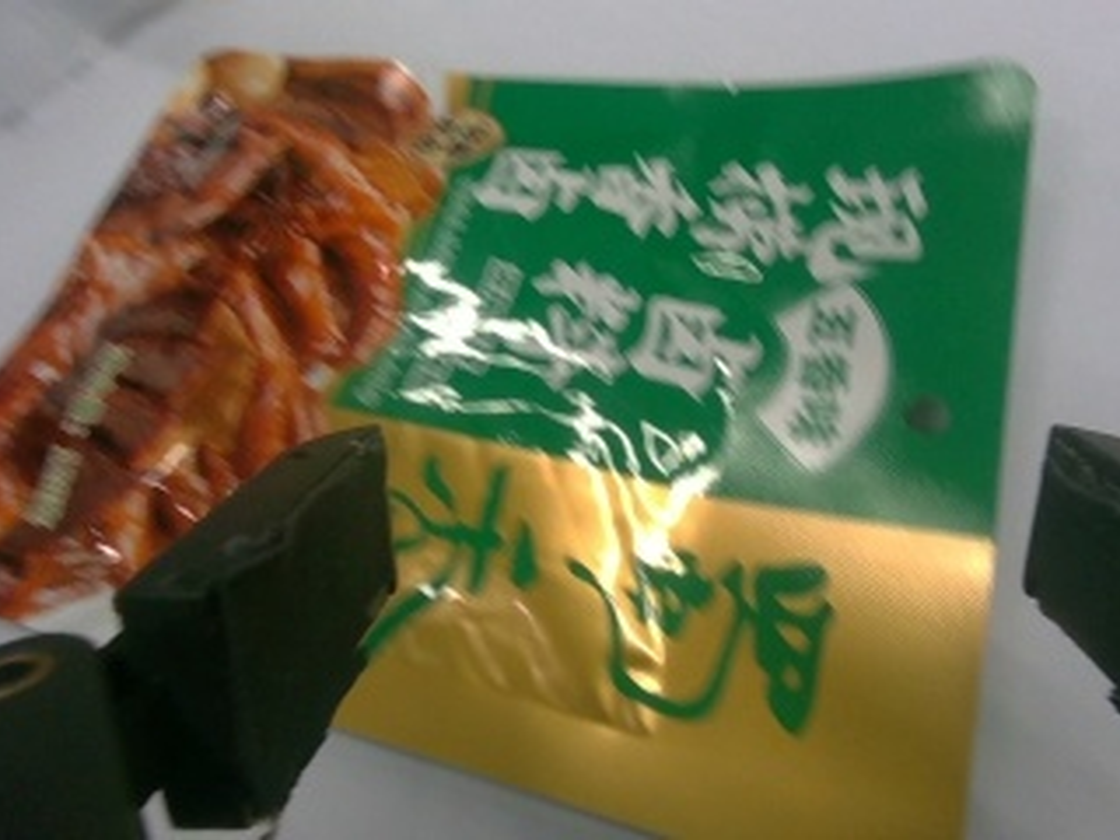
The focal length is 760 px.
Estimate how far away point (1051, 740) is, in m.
0.127
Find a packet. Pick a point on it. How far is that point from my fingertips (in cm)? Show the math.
Where the fingertips would meet: pixel (702, 463), depth ≈ 11.2 cm
Packet: pixel (684, 390), depth ≈ 15.4 cm
Ahead = object depth - fingertip depth = 15.4 - 11.2 = 4.2 cm
Right of the fingertips ≈ 0.0 cm
Down from the fingertips ≈ -1.2 cm
Total distance = sqrt(ahead^2 + right^2 + down^2) = sqrt(4.2^2 + 0.0^2 + (-1.2)^2) = 4.4 cm
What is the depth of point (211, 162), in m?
0.202
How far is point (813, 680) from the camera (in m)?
0.127
